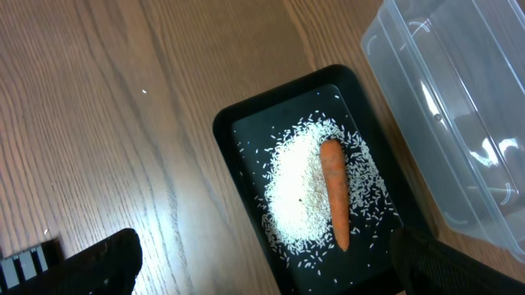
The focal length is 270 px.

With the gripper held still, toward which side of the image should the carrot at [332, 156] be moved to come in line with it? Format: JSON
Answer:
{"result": "left"}
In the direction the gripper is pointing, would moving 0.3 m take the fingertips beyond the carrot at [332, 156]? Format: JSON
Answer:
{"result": true}
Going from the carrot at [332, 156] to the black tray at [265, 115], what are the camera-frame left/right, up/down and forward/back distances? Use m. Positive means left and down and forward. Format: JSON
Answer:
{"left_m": 0.082, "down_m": -0.054, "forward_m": 0.028}
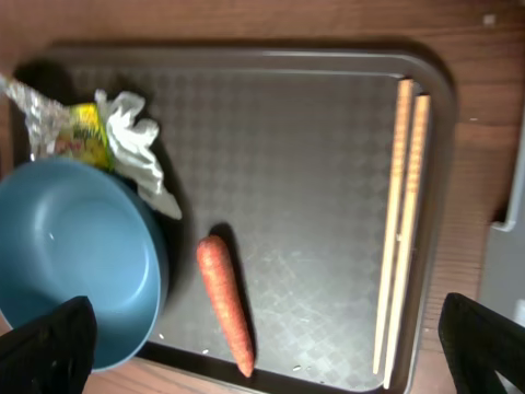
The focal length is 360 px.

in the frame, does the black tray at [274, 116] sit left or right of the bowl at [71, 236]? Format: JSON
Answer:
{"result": "right"}
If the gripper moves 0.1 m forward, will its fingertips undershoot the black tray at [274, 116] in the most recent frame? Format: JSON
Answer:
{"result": true}
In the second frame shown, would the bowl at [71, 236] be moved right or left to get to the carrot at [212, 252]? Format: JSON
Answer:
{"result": "right"}
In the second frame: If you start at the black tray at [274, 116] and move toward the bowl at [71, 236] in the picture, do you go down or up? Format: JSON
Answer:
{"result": "down"}
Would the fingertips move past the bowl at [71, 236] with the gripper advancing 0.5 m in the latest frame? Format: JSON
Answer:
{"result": true}
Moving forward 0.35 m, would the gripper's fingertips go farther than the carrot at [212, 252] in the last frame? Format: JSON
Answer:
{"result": true}
